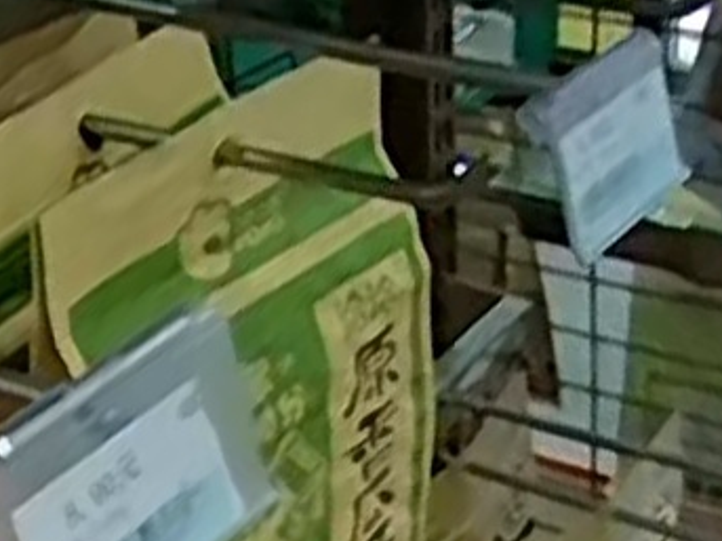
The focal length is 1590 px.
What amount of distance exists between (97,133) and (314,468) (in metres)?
0.108

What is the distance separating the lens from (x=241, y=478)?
0.784 ft

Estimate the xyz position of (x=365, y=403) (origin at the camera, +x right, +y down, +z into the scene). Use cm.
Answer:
(0.1, 3.8, 46.3)

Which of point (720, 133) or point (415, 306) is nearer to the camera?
point (415, 306)

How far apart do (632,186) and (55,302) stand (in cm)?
12.8

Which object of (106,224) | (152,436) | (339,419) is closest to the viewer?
(152,436)

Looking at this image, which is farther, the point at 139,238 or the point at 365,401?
the point at 365,401

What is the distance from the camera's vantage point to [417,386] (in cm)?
48.4

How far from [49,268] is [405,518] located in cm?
19.0

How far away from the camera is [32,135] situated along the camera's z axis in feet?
1.314

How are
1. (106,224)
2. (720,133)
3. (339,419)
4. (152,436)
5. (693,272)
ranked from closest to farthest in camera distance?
(152,436)
(106,224)
(339,419)
(720,133)
(693,272)

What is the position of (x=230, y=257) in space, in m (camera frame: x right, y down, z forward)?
(-0.033, -0.003, 0.412)

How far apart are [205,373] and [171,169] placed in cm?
16.2

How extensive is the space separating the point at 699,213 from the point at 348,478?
483 millimetres

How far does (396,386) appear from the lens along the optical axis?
0.475 metres

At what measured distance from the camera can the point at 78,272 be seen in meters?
0.362

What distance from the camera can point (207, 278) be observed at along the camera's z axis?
40.5 cm

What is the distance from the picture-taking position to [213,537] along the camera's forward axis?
0.235 metres

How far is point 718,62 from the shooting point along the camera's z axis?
818mm

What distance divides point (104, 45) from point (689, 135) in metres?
0.481

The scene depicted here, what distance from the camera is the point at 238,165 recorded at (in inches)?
15.66

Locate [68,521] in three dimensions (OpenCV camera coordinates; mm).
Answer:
(-38, 33, 210)

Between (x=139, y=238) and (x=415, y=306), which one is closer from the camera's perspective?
(x=139, y=238)
